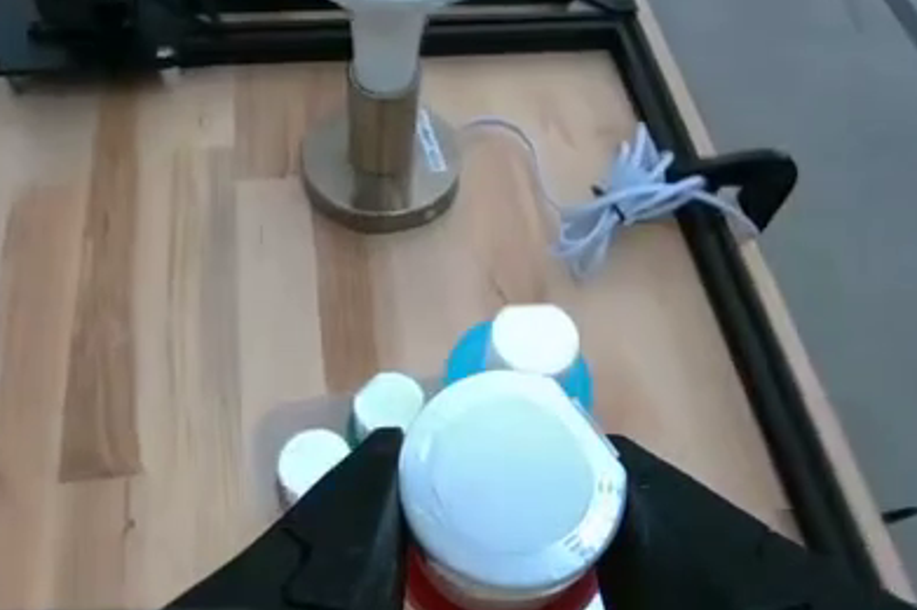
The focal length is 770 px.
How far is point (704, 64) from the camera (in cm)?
186.9
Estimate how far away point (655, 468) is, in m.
0.092
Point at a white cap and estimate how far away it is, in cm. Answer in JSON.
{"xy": [510, 470], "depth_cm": 8.8}
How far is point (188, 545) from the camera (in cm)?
35.3
